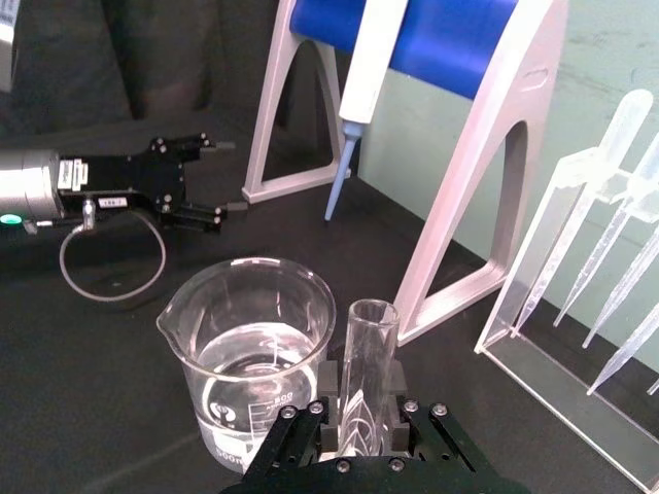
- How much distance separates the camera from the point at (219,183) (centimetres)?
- 57.3 centimetres
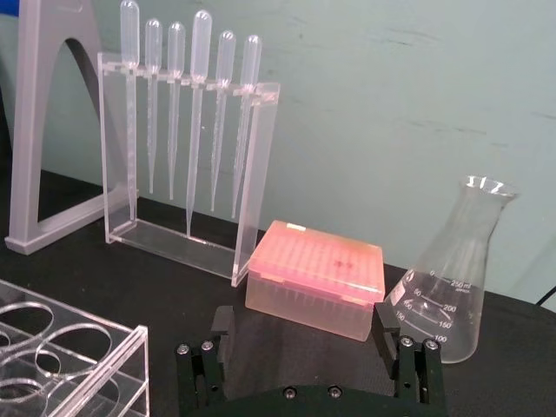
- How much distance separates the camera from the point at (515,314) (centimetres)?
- 36.2 centimetres
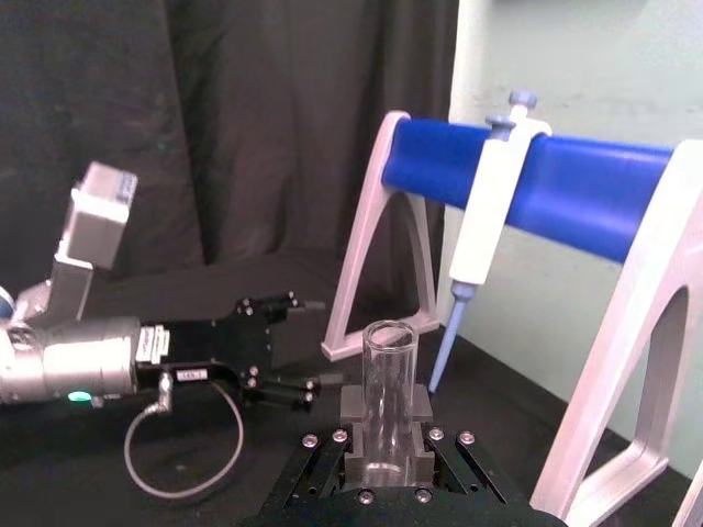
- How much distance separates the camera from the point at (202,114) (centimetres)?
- 66.2 centimetres
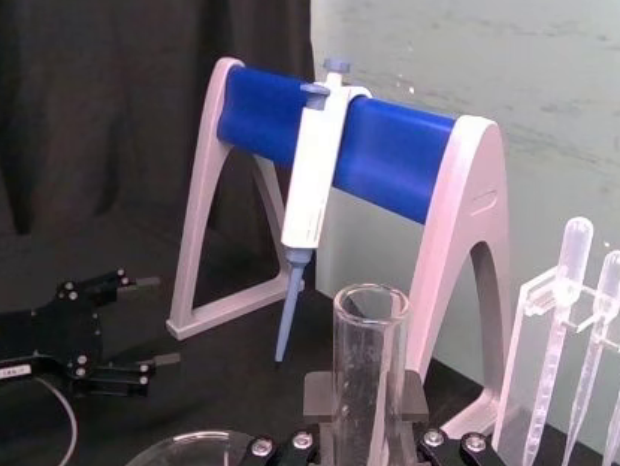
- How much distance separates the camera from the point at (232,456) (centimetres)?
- 33.6 centimetres
